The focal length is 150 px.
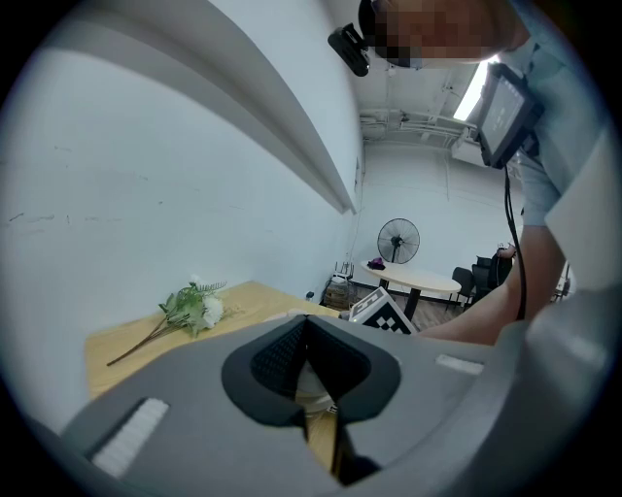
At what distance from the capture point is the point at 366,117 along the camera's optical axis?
1.968 m

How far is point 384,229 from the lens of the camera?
2.350m

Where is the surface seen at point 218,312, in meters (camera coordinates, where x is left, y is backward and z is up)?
(0.225, -0.314, -0.163)

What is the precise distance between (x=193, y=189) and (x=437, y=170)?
376.8 cm

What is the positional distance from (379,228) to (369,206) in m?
0.485

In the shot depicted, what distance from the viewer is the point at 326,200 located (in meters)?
1.422

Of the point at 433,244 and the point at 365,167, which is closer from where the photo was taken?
the point at 433,244

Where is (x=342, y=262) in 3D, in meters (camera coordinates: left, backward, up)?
(-0.624, -2.663, -0.292)

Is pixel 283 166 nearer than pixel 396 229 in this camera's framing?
Yes

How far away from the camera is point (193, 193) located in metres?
0.337

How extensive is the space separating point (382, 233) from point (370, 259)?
595 millimetres

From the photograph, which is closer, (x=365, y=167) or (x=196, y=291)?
(x=196, y=291)

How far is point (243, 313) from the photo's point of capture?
385 mm

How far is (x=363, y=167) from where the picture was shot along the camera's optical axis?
274.1cm

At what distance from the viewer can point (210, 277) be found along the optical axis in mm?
427

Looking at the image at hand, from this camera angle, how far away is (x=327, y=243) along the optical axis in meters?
1.679

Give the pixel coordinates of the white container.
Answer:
(309, 380)

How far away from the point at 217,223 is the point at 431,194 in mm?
3420
